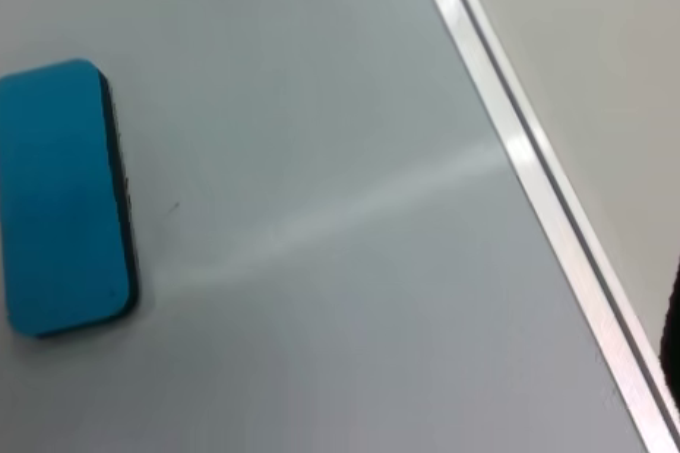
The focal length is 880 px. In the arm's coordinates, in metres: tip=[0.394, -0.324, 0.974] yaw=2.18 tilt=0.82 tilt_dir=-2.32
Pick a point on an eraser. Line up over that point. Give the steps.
Eraser: pixel (62, 195)
Spot straight below the gripper: (424, 438)
Error right in the picture: about -0.149 m
Error up in the picture: about 0.101 m
Picture right, in the arm's axes = (cos(yaw), sin(yaw)) = (cos(2.18), sin(2.18)) = (-0.572, 0.820)
Picture up, in the arm's axes = (-sin(yaw), cos(yaw)) = (-0.820, -0.572)
Move = error right * picture right + error up * picture up = -0.149 * (-0.572, 0.820) + 0.101 * (-0.820, -0.572) = (0.002, -0.180) m
Goal = tip + move = (0.394, -0.324) + (0.002, -0.180) = (0.396, -0.504) m
Distance to move = sqrt(0.002^2 + (-0.180)^2) = 0.180 m
Lined up before moving (within 0.02 m)? 0.180 >= 0.02, so no
